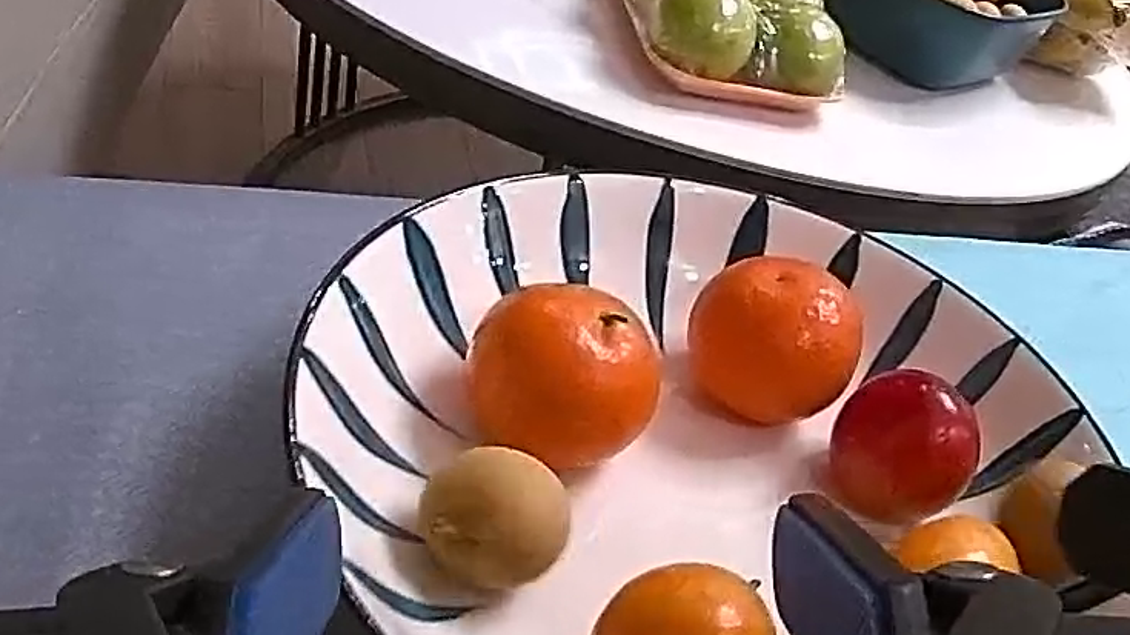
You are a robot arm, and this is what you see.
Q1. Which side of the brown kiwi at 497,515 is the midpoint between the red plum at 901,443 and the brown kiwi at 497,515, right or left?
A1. right

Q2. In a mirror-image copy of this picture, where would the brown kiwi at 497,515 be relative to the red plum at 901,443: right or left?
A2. right

